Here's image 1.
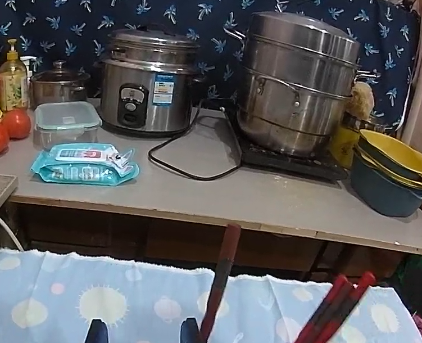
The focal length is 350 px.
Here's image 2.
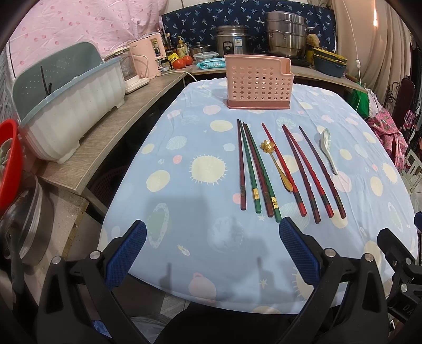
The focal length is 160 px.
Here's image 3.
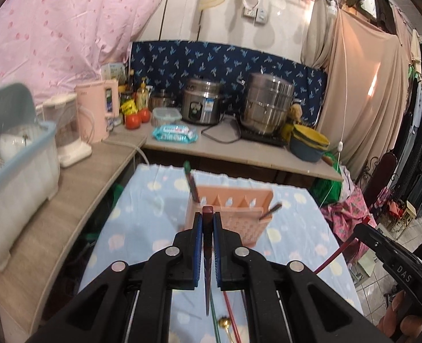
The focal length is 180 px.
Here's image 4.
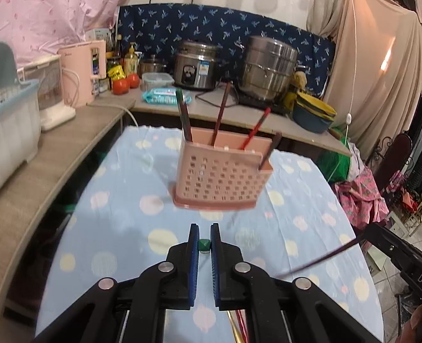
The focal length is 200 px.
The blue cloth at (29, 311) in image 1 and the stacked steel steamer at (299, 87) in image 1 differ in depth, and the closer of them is the blue cloth.
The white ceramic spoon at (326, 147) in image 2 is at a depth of 27.5 cm.
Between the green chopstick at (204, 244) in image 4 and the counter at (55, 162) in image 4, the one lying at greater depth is the counter.
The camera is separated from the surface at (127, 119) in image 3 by 79.1 cm.
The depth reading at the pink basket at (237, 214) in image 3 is 31.7 cm.
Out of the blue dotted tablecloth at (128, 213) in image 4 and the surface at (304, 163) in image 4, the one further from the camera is the surface at (304, 163) in image 4.
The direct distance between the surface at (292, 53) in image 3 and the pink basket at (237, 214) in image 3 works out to 134.8 cm.
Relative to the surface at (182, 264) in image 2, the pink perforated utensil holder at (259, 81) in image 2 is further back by 17.4 cm.
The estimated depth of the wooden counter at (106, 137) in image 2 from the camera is 33.3 cm.
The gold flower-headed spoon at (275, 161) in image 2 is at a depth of 27.8 cm.
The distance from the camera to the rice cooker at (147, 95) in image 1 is 79.2 cm.
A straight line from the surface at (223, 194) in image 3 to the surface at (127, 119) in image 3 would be 68.9 cm long.
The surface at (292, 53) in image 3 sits 102.7 cm from the camera.
